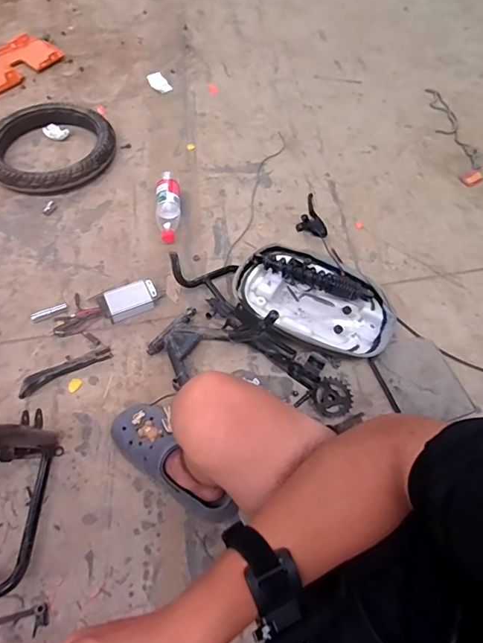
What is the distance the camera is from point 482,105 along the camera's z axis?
4.657ft

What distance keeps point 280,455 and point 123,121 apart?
127.7 centimetres

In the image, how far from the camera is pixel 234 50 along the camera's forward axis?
61.20 inches

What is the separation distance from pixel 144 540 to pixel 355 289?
67.7 cm

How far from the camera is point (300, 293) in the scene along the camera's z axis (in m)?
1.024

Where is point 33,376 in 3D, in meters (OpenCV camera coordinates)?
(-0.429, 0.113, 0.867)

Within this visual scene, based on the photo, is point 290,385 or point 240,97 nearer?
point 290,385

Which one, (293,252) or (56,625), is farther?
(293,252)

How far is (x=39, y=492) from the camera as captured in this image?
0.747 metres

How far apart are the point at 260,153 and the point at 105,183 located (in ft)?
1.580

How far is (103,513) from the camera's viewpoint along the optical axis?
2.563 feet

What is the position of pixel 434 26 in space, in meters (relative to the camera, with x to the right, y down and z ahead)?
(0.764, -1.173, 1.643)

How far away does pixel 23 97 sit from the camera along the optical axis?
134.9cm

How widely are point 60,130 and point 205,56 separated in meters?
0.648

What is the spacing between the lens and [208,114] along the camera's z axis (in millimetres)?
1371

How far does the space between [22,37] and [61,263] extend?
109.8cm

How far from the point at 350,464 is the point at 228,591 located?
0.129 m

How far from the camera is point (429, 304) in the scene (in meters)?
1.055

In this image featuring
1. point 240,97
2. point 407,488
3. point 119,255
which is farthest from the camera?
point 240,97

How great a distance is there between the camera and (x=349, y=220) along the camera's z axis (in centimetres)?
118.0

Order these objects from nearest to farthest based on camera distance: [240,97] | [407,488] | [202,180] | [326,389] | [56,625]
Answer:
[407,488]
[56,625]
[326,389]
[202,180]
[240,97]

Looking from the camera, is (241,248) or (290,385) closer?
(290,385)

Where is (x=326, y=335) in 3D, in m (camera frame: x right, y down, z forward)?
(0.184, 0.028, 0.939)
